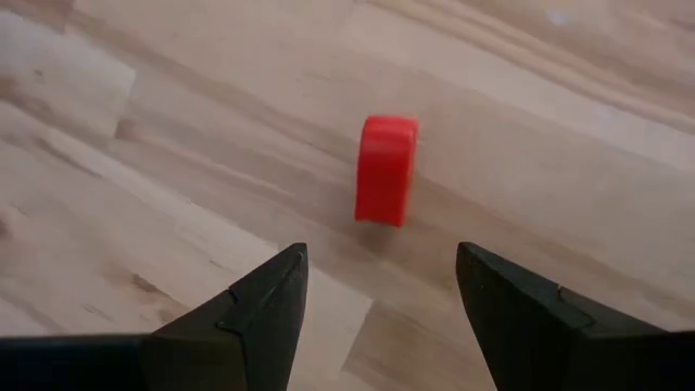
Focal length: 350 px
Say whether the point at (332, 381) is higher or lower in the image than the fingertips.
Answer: lower
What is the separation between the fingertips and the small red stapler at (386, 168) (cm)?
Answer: 3 cm
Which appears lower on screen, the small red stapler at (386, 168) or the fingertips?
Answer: the fingertips
